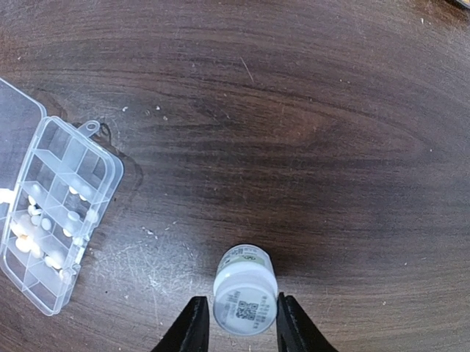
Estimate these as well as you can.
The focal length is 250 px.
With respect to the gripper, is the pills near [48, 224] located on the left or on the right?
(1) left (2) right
1
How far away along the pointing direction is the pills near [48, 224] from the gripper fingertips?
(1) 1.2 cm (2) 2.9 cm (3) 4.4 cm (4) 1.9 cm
3
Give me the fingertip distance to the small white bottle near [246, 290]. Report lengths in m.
0.011 m
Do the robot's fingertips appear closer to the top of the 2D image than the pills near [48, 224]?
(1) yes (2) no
2
